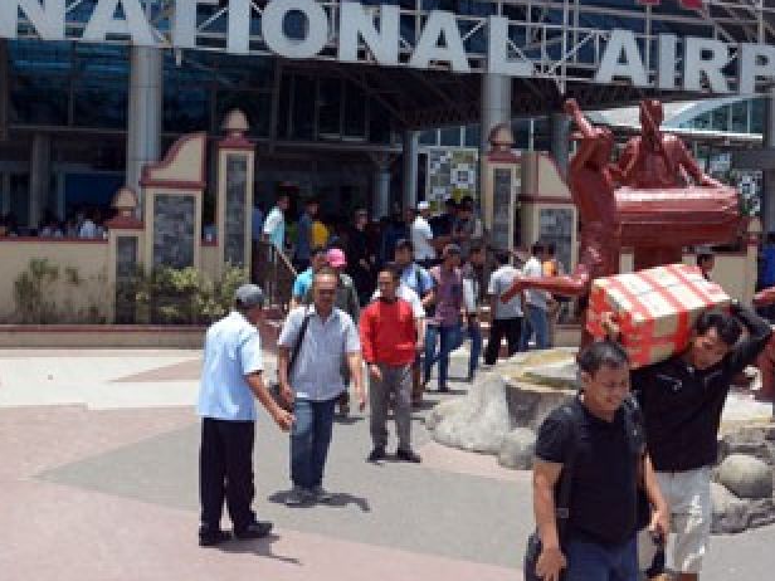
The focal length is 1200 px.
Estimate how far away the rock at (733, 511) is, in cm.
781.2
